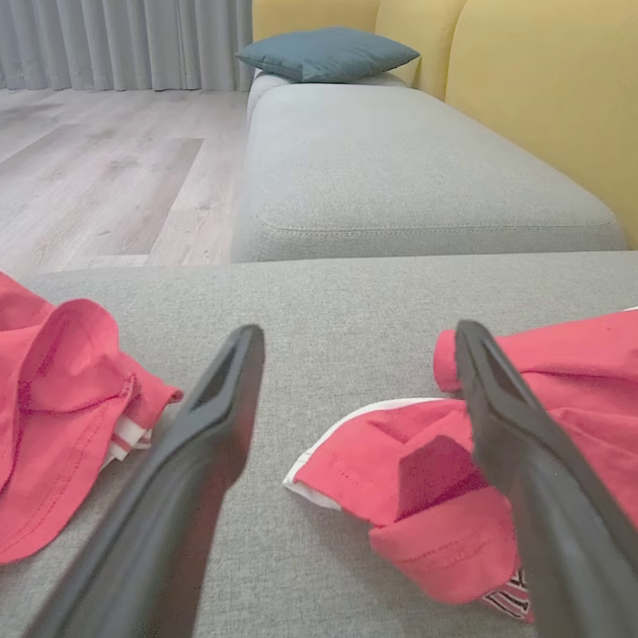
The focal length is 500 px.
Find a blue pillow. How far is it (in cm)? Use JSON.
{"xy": [331, 54], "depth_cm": 159.6}
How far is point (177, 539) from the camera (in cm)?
6.3
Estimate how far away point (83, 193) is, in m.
1.605
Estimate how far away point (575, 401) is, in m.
0.239
